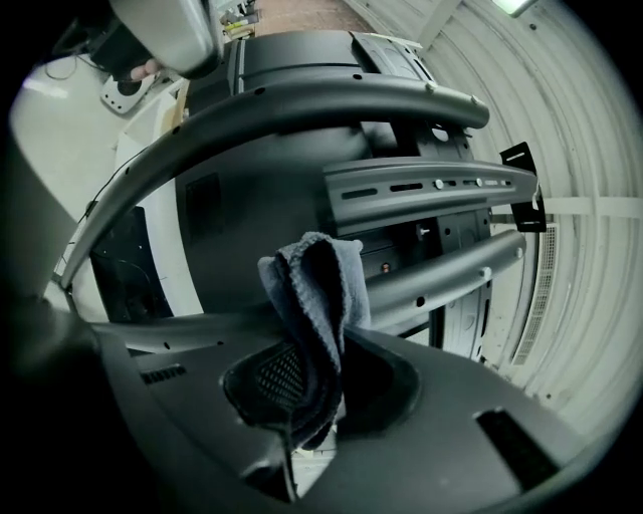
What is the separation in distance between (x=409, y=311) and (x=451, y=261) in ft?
0.229

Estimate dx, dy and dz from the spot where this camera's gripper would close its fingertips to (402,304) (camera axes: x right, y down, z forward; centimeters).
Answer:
(7.1, -1.1, 0.9)

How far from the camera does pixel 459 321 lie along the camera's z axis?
177 mm

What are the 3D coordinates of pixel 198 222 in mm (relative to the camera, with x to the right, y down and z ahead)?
(-178, -44, 176)

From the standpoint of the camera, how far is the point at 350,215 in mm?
147

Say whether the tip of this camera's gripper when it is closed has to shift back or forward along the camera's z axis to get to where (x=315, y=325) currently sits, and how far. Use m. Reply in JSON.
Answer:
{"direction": "back", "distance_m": 0.030}

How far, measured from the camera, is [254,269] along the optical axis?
0.190 meters

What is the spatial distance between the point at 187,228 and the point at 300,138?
0.679ft

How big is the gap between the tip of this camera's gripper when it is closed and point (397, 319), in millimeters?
71

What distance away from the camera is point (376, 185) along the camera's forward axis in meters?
0.146

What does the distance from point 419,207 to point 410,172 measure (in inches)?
1.62

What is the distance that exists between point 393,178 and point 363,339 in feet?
0.512

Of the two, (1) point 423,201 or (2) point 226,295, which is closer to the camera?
(1) point 423,201

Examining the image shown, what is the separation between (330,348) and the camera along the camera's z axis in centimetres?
7.6

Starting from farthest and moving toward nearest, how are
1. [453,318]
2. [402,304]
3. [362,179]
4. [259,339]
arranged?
[453,318]
[362,179]
[402,304]
[259,339]

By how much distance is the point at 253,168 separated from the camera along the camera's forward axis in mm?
178

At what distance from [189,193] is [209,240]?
8.1 cm

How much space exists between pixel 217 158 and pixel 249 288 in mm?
193

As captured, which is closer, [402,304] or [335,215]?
[402,304]

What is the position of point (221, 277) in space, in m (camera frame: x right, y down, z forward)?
(-0.143, 0.033, 0.186)

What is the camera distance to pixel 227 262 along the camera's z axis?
186 mm

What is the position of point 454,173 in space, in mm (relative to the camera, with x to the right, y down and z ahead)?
(169, -105, 148)

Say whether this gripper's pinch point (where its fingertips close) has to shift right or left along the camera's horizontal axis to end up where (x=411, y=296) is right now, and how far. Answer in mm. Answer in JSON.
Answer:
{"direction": "right", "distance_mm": 80}

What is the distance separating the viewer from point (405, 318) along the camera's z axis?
120mm

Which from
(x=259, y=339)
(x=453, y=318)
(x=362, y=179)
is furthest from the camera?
(x=453, y=318)

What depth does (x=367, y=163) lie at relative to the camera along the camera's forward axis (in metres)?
0.143

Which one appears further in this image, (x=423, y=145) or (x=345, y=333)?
(x=423, y=145)
